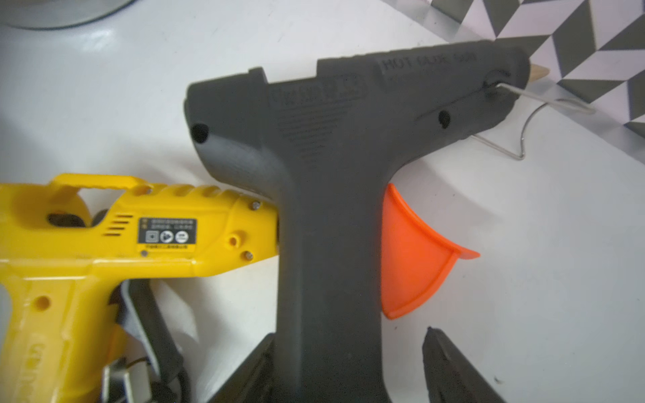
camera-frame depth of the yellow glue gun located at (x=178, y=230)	8.7 cm
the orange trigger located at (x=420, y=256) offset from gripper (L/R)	right 3.5 cm
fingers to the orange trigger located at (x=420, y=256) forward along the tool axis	2.3 cm
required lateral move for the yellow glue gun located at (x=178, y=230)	left
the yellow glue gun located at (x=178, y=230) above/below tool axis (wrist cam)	up 4.2 cm
